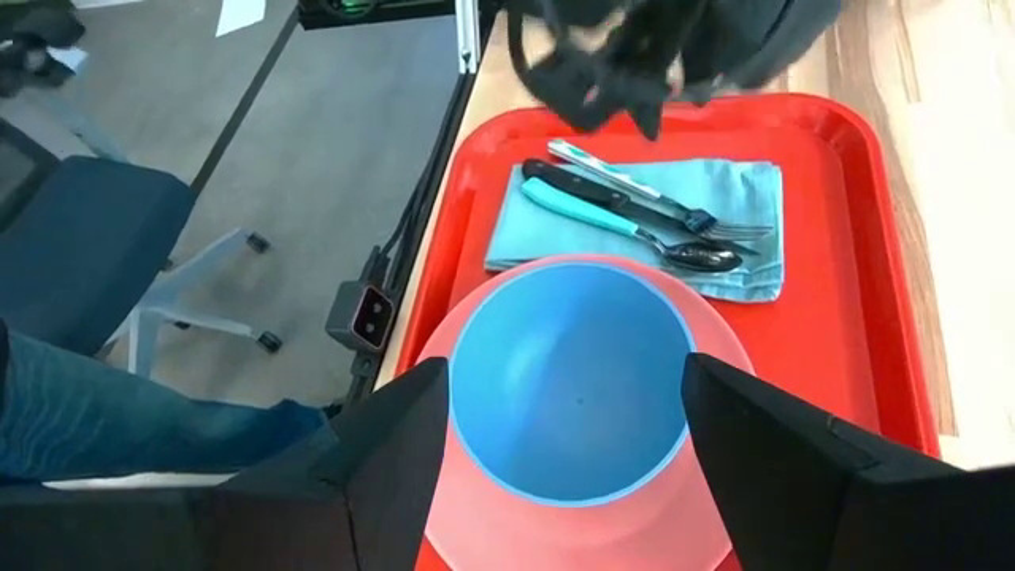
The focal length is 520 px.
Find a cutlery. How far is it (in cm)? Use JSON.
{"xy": [700, 256], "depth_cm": 39.2}
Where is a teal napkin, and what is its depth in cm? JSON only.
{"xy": [735, 189], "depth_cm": 41.5}
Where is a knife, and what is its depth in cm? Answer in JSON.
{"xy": [562, 180], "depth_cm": 46.0}
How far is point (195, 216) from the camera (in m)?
1.912
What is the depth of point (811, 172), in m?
0.421
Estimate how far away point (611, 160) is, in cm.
47.5
